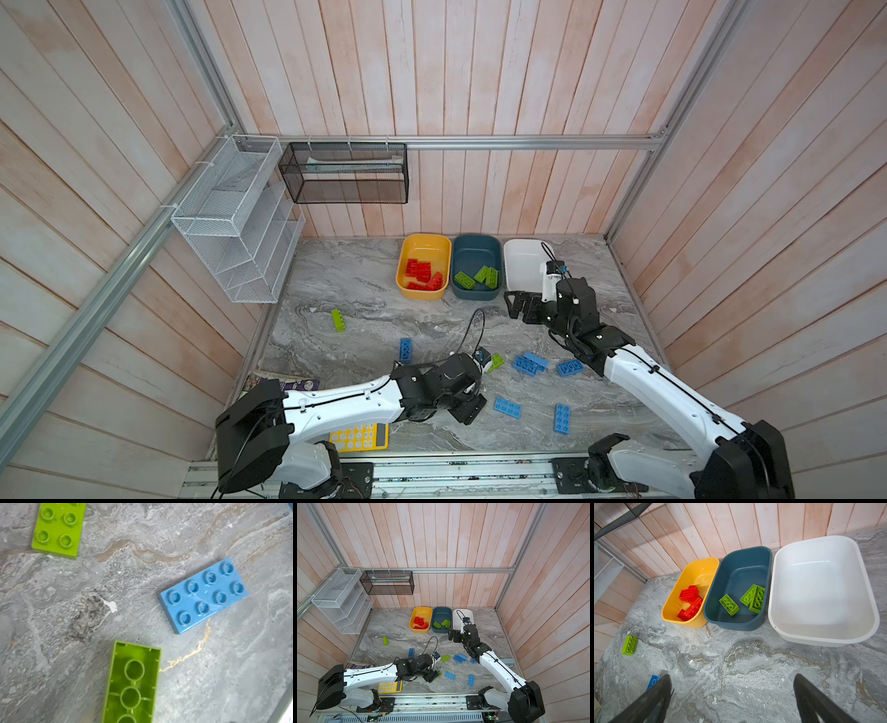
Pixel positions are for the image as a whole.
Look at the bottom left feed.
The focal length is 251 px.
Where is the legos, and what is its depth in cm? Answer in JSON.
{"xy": [62, 510], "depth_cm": 18.4}
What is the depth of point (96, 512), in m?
0.20
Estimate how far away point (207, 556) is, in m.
0.20
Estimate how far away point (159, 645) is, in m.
0.19
